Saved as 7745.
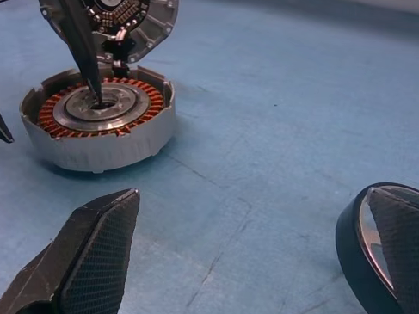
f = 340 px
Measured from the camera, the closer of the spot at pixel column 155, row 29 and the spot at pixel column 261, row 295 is the spot at pixel column 261, row 295.
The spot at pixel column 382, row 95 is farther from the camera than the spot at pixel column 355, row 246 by 171 millimetres.
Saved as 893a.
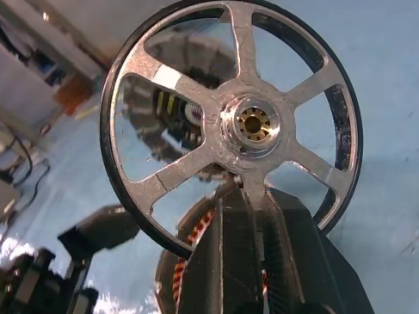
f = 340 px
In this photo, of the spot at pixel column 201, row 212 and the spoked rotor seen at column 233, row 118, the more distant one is the spot at pixel column 201, row 212.
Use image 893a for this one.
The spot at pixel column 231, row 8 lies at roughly 99 millimetres from the camera.
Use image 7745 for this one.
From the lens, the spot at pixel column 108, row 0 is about 237 millimetres away.
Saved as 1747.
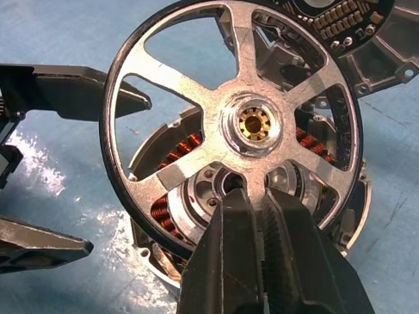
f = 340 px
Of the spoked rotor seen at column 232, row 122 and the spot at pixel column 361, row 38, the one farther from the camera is the spot at pixel column 361, row 38.
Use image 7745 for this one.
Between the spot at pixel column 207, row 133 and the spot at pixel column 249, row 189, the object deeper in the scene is the spot at pixel column 207, row 133.
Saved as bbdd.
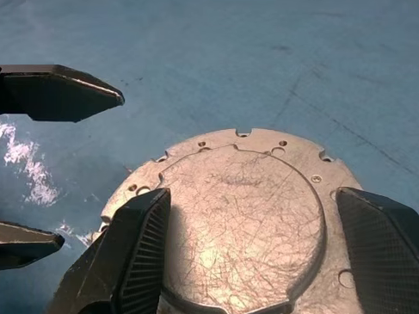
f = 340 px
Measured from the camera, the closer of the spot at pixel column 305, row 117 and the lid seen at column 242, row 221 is the lid seen at column 242, row 221.
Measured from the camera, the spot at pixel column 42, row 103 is 158 millimetres away.
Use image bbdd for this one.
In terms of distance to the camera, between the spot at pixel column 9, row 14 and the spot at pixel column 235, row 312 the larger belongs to the spot at pixel column 9, row 14.
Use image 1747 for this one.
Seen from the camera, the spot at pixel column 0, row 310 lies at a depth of 155 millimetres.
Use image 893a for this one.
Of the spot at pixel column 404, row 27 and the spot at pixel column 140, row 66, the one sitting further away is the spot at pixel column 404, row 27.
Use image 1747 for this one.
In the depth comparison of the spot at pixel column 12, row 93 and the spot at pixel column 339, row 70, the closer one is the spot at pixel column 339, row 70.
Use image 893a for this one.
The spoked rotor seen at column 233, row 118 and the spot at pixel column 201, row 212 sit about 123 millimetres from each other.
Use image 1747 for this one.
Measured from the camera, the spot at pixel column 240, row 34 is 103 millimetres away.
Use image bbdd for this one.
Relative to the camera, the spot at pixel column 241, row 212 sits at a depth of 103 millimetres.
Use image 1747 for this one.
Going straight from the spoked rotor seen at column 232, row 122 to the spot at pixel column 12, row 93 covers 124 millimetres.
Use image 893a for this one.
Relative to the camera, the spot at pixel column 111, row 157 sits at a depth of 87 millimetres.
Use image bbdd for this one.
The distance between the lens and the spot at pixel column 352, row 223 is 94 millimetres.
